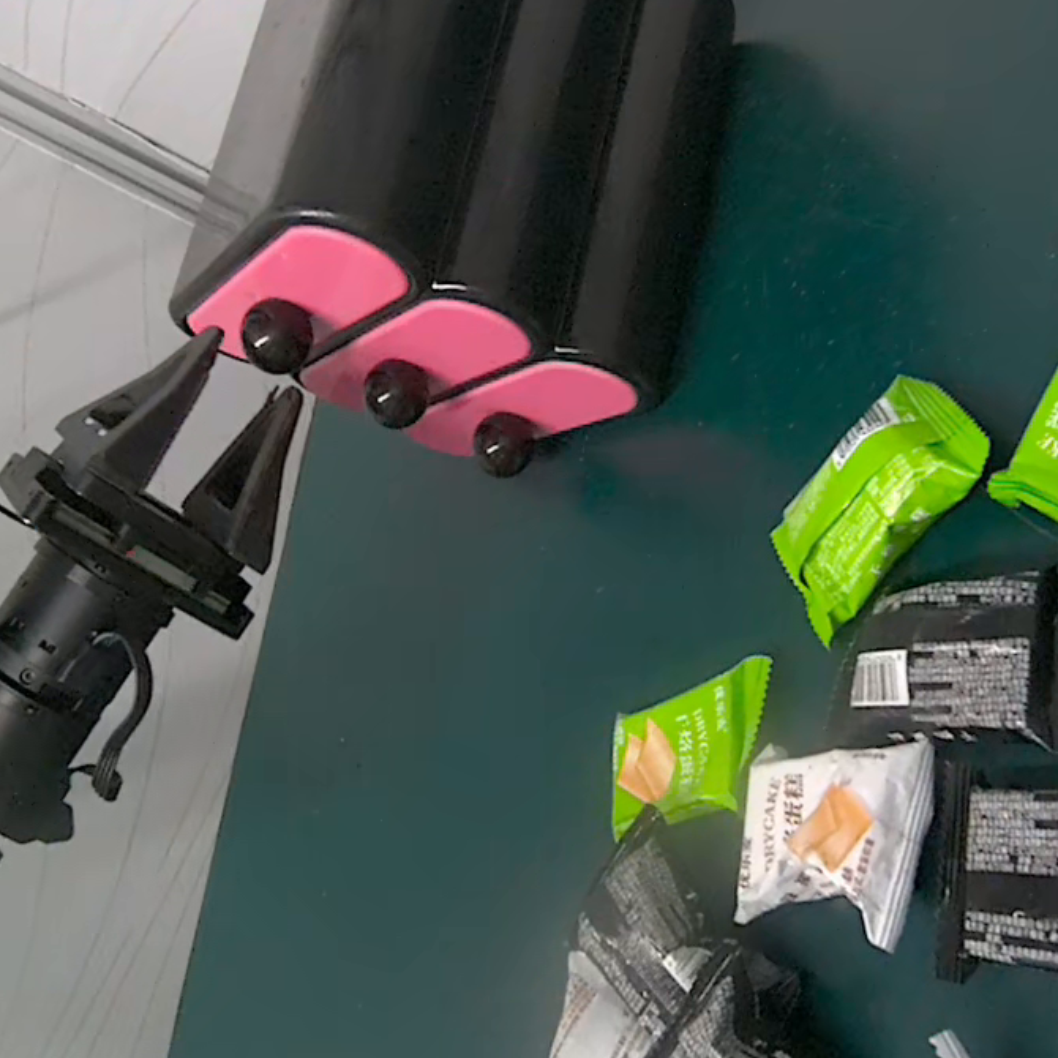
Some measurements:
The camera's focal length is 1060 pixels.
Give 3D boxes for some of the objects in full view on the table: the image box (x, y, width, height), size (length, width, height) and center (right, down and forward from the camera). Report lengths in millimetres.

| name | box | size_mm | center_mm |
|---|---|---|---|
| white snack packet | [736, 742, 197, 210] | [63, 53, 23] | [90, 87, 321] |

